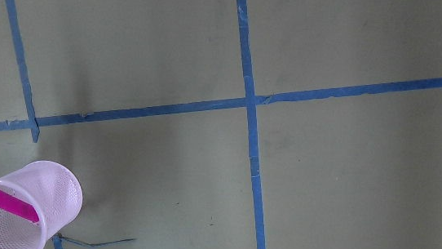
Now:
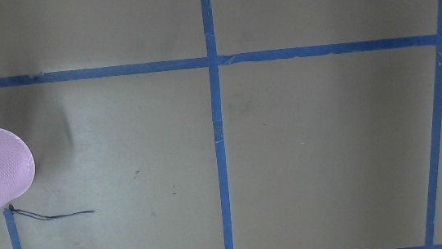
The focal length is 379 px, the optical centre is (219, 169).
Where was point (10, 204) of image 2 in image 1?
[59, 232]
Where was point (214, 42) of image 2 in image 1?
[253, 83]
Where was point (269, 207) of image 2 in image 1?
[303, 239]
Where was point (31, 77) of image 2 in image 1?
[82, 115]
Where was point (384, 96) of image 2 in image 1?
[418, 134]
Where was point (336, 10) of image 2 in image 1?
[370, 52]
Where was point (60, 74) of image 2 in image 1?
[109, 113]
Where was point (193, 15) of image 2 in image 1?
[233, 59]
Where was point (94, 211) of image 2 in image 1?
[135, 239]
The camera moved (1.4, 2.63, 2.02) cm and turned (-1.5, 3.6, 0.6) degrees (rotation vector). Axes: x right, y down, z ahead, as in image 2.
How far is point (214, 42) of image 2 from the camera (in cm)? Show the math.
Match in image 1: (253, 83)
Lens distortion: small
Without the rotation = (253, 83) rotated by (1.5, -3.6, -0.6) degrees = (228, 73)
Parallax in y = 73 - 42 = 31 px
Pixels from centre = 73 - 169 = -96 px
Depth = (focal length * move down - pixels from centre * move ahead) / parallax = (379 * 2.63 - (-96) * 2.02) / 31 = (996.77 - (-193.92)) / 31 = 1190.69 / 31 = 38.4 cm
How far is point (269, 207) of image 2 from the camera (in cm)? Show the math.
Match in image 1: (303, 239)
Lens distortion: small
Without the rotation = (303, 239) rotated by (1.5, -3.6, -0.6) degrees = (279, 227)
Parallax in y = 227 - 207 = 20 px
Pixels from centre = 227 - 169 = 58 px
Depth = (focal length * move down - pixels from centre * move ahead) / parallax = (379 * 2.63 - 58 * 2.02) / 20 = (996.77 - 117.16) / 20 = 879.61 / 20 = 44.0 cm
